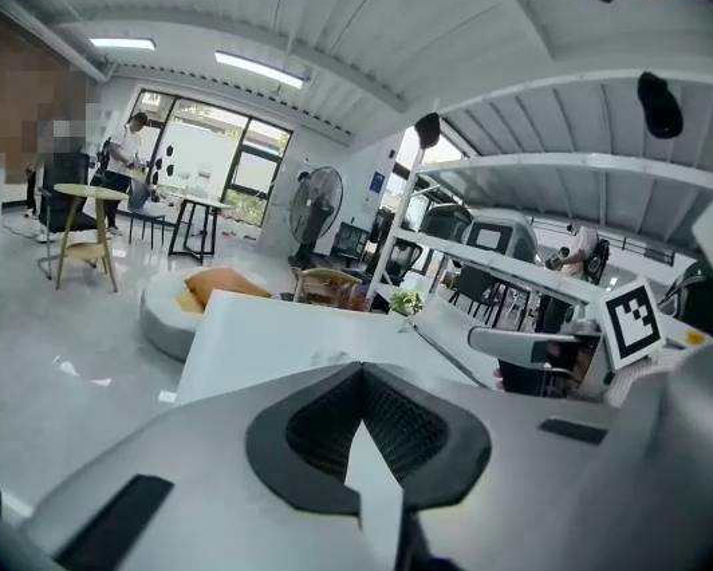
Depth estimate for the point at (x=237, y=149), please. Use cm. Close to 319 centimeters.
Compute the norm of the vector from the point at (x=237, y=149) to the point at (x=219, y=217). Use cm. My estimate is 155 centimeters.
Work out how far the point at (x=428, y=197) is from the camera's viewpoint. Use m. Close to 5.48 meters.
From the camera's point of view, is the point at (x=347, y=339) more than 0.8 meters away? no
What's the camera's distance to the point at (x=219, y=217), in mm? Approximately 3042 millimeters.
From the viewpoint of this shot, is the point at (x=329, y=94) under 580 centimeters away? yes
